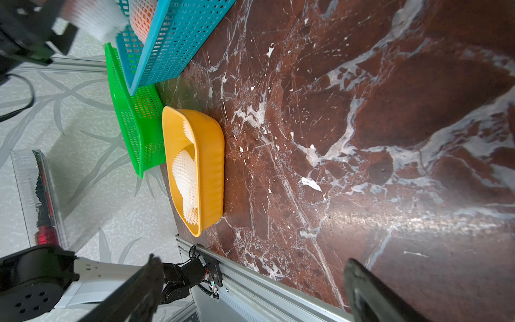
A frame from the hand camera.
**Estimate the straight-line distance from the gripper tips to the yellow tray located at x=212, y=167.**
24.8cm

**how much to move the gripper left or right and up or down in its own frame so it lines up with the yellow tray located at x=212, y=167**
7.4cm left, 6.7cm down

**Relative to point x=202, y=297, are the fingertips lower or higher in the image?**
higher

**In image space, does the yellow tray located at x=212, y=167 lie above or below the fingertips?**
above

